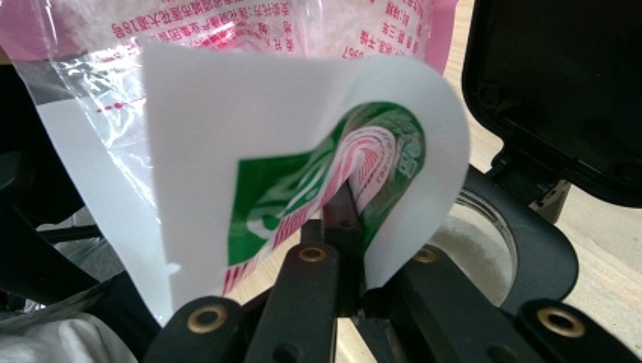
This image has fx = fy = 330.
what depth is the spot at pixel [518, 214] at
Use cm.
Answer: ~11.3 centimeters.
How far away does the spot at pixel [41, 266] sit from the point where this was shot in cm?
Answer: ~41.1 centimeters.
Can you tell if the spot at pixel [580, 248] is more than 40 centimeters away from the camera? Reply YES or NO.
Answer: NO.
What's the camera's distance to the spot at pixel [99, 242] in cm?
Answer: ~132.8 centimeters.
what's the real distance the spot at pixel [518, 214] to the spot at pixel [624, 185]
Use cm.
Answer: ~2.9 centimeters.
